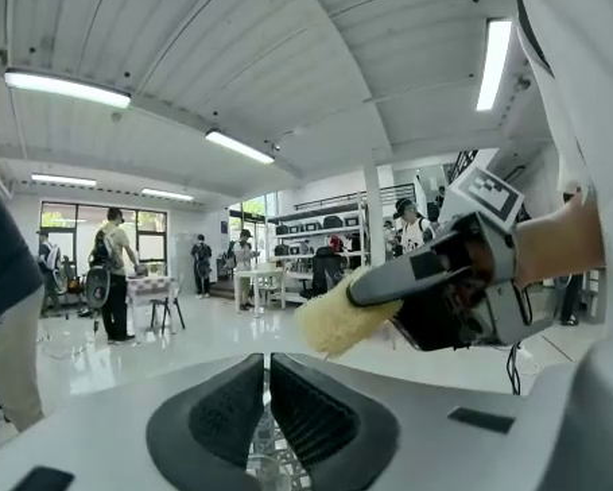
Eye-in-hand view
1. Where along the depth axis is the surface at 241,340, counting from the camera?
Around 221.6 cm.
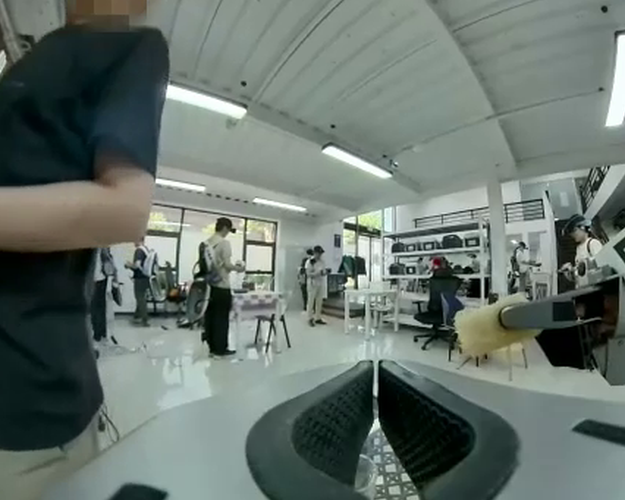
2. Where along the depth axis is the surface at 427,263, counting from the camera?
Around 372.0 cm.
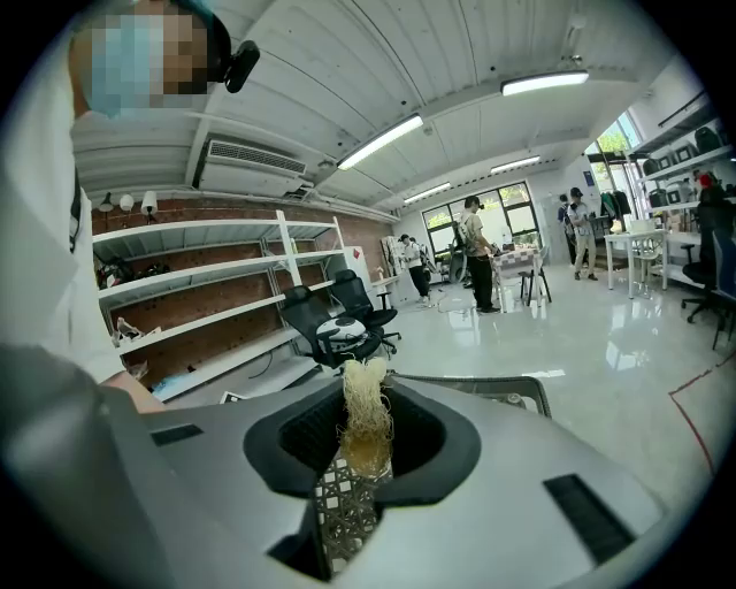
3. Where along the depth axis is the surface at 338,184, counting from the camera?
Around 314.2 cm.
